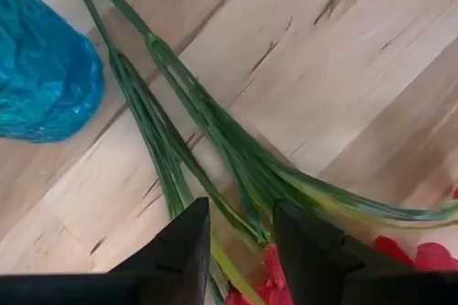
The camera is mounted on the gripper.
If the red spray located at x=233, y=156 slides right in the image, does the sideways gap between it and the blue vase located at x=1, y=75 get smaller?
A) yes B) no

B

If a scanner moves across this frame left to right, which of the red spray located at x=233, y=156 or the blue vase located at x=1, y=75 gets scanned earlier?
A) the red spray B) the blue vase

B

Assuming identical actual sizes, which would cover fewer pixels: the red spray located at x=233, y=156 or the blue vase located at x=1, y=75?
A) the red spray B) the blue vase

A

